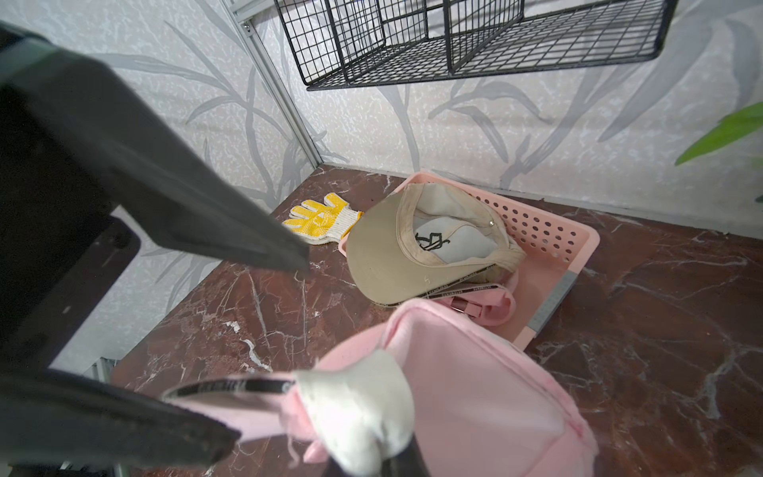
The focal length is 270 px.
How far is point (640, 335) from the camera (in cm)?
30.4
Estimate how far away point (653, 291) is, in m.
0.33
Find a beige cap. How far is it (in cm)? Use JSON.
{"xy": [396, 270], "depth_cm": 35.1}
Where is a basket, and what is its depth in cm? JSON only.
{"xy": [560, 242], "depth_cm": 35.5}
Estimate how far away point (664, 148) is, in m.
0.35
